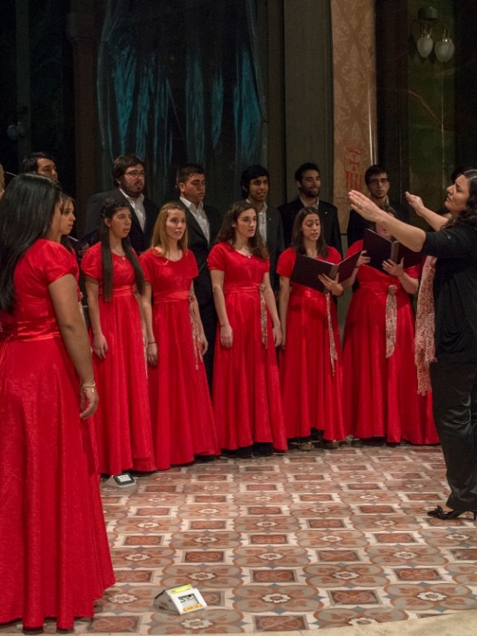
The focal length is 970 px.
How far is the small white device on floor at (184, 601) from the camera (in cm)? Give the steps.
Endpoints: (155, 606), (201, 594)
Physical size ≈ 16.6 cm
Size in pixels = √((201 - 155)² + (606 - 594)²) = 48 px
Depth = focal length · physical size / size in pixels = 970 · 16.6 / 48 = 335.5 cm
